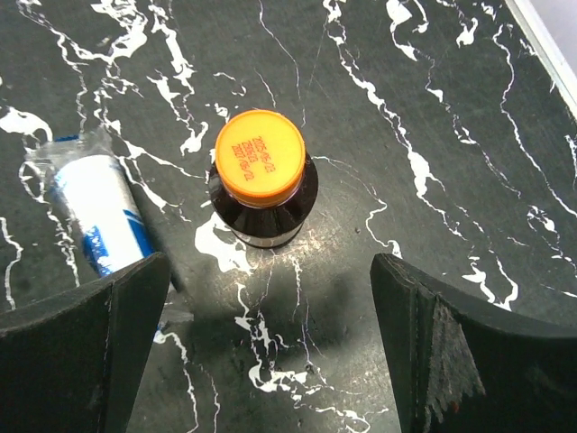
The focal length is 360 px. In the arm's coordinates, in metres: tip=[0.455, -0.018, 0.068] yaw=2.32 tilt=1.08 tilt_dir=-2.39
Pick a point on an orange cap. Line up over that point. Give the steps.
Orange cap: pixel (259, 149)
Going straight down, the gripper lands at: (272, 268)
Error right in the picture ≈ -0.002 m
Error up in the picture ≈ 0.030 m
Picture right, in the arm's axes = (cos(yaw), sin(yaw)) = (cos(2.32), sin(2.32)) = (-0.681, 0.732)
Picture up, in the arm's axes = (-sin(yaw), cos(yaw)) = (-0.732, -0.681)
Move = error right * picture right + error up * picture up = -0.002 * (-0.681, 0.732) + 0.030 * (-0.732, -0.681) = (-0.021, -0.022) m
Goal = tip + move = (0.455, -0.018) + (-0.021, -0.022) = (0.434, -0.040) m
Length of the move = sqrt((-0.021)^2 + (-0.022)^2) = 0.030 m
Lined up already (within 0.02 m)? 0.030 >= 0.02, so no
